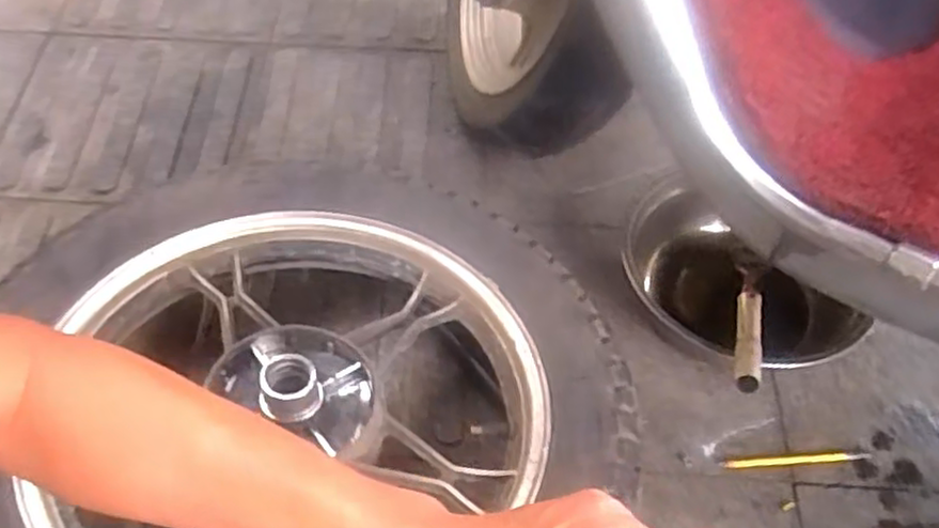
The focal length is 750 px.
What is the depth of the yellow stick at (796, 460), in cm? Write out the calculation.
Edges: (721, 466), (868, 456)
True size ≈ 14.2 cm
Size in pixels = sqrt((868 - 721)^2 + (466 - 456)^2) = 147 px
Distance = focal length * true size / size in pixels = 750 * 14.2 / 147 = 72.4 cm
